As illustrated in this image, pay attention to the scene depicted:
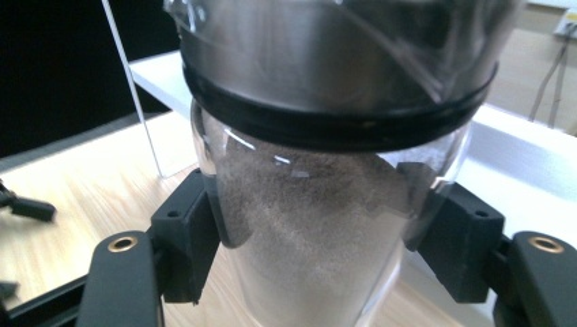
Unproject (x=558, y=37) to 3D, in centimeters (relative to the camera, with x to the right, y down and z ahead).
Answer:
(103.7, -48.2, 112.9)

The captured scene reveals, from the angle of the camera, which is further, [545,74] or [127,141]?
[545,74]

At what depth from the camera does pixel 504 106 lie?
1.32 meters

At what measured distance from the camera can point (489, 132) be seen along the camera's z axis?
0.24 metres

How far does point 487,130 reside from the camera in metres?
0.24

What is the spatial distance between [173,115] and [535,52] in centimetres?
142.4

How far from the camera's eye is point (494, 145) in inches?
9.41

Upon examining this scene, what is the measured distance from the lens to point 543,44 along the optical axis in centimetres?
116.9

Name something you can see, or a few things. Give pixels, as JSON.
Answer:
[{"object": "metal lid", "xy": [334, 47]}, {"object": "fine brownish powder", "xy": [306, 239]}, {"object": "jar", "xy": [320, 205]}]

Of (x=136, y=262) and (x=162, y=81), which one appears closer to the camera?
(x=136, y=262)

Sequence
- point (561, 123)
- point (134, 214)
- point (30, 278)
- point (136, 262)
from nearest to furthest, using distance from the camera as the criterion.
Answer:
point (136, 262)
point (30, 278)
point (134, 214)
point (561, 123)

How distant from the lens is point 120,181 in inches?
16.14

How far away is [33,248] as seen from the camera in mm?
323

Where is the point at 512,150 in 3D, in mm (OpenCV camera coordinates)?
(176, -10, 231)

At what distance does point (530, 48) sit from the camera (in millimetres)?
1204

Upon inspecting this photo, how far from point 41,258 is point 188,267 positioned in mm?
351

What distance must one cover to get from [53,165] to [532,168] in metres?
0.57

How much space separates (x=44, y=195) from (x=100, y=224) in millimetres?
103
